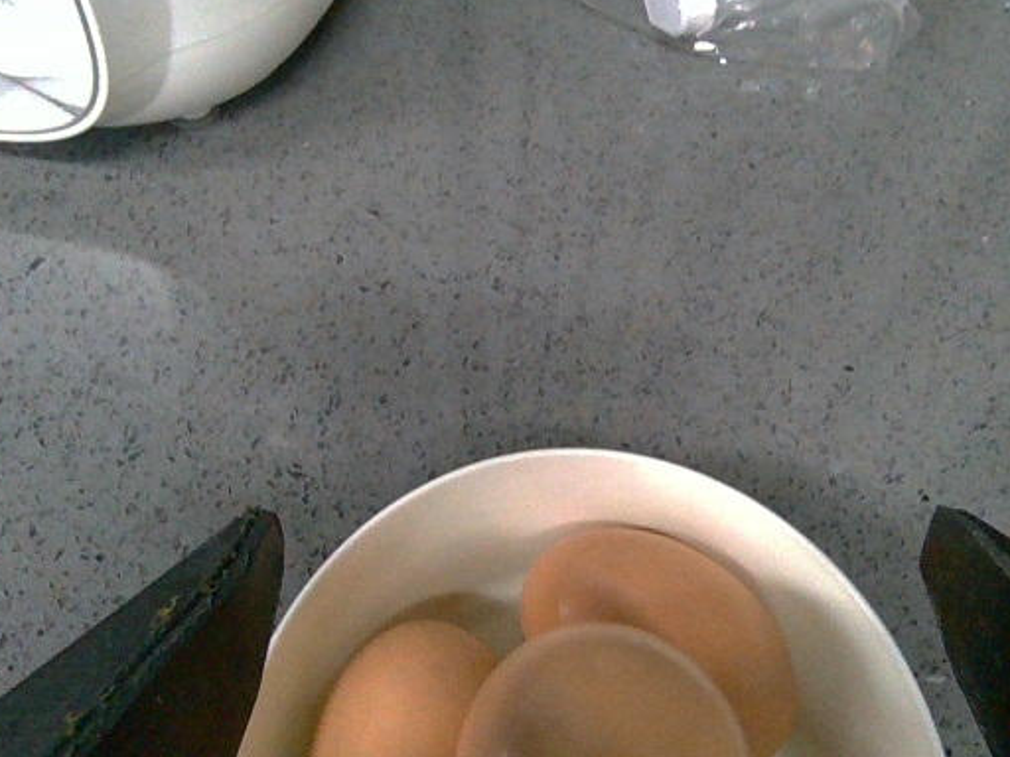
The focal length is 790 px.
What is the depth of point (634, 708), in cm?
9.7
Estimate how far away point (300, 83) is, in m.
0.301
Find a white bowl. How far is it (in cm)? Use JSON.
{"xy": [450, 552], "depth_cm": 15.5}
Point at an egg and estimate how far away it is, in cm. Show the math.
Pixel: (638, 578)
Opposite edges: (540, 554), (798, 695)
Size in pixels = √((798 - 540)² + (695 - 554)²) = 294 px
Actual size ≈ 5.4 cm
Distance = focal length · actual size / size in pixels = 790 · 5.4 / 294 = 14.5 cm
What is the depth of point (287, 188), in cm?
26.7
